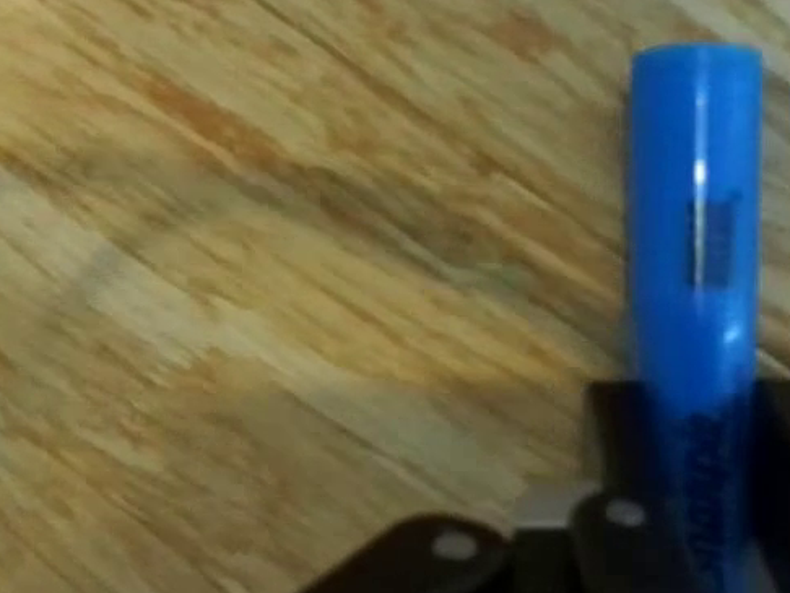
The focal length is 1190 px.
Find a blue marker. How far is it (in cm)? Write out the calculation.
Position in the image: (696, 82)
Opposite edges: (631, 324), (755, 327)
Apparent size = sqrt((755 - 631)**2 + (327 - 324)**2) = 124 px
True size ~ 1.7 cm
Distance = focal length * true size / apparent size = 1190 * 1.7 / 124 = 16.3 cm
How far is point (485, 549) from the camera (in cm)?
12.1
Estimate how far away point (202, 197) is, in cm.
19.7
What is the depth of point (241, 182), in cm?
19.5
